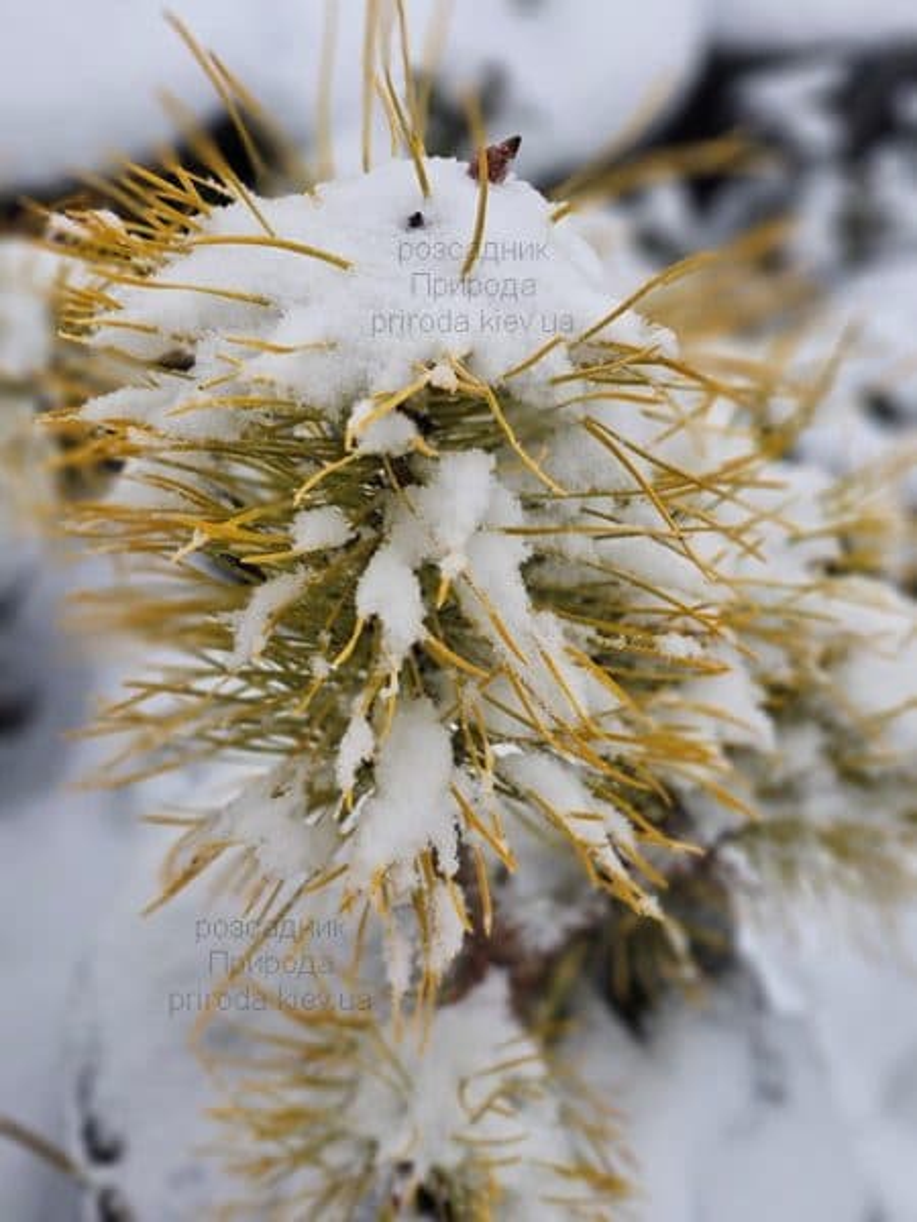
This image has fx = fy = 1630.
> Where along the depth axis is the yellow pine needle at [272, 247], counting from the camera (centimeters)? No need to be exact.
Maybe 27cm.
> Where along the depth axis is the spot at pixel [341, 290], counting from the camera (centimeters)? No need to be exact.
Maybe 27cm.
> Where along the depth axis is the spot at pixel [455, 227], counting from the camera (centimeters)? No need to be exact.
Maybe 28cm.
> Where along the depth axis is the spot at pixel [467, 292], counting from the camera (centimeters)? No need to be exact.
Maybe 27cm.
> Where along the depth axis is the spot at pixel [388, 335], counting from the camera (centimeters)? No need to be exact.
Maybe 27cm.
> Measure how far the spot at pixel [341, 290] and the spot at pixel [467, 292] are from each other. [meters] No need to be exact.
Looks like 0.02m.
